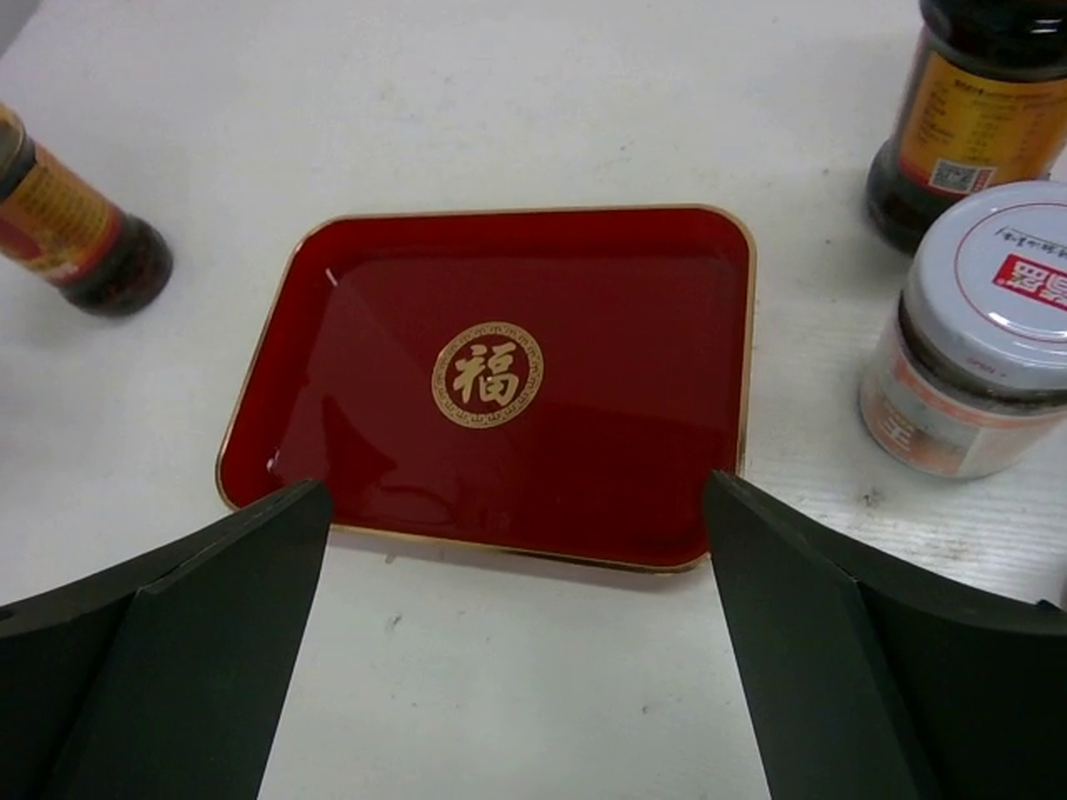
Edge to edge, how wide is the red tray at column 524, row 379?
6.4 inches
Range to the white-capped jar at column 964, row 382?
7.2 inches
